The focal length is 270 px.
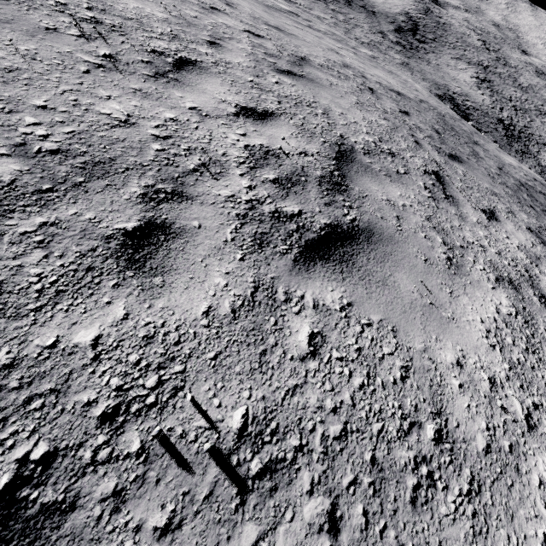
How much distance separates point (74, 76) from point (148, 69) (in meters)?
0.79

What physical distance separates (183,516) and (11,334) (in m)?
0.93

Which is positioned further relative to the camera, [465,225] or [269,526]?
[465,225]

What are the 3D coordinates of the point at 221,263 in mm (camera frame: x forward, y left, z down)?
(1648, 312, -59)

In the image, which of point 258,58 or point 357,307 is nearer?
point 357,307

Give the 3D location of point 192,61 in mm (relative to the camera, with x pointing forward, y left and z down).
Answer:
(3312, 978, -2562)

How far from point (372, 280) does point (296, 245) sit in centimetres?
65

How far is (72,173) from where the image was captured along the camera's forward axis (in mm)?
1635

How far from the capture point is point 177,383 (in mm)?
1172

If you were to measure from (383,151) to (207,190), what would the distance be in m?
3.30

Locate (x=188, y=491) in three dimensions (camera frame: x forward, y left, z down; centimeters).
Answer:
(99, 31, 79)

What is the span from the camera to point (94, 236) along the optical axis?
1.44 m

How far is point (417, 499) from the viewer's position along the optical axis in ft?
4.17

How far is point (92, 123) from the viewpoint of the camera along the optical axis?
1.97 m

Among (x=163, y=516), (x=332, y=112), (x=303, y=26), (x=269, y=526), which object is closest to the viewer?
(x=163, y=516)

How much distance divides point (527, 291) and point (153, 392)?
12.9 feet

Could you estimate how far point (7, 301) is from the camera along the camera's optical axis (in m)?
1.12

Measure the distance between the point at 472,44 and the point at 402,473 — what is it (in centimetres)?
10141

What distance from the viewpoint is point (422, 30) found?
195 feet

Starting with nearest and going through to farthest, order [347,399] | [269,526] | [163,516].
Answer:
[163,516], [269,526], [347,399]

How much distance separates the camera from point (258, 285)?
165cm

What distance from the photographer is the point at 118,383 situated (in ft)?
3.58

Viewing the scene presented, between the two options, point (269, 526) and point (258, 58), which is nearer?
point (269, 526)
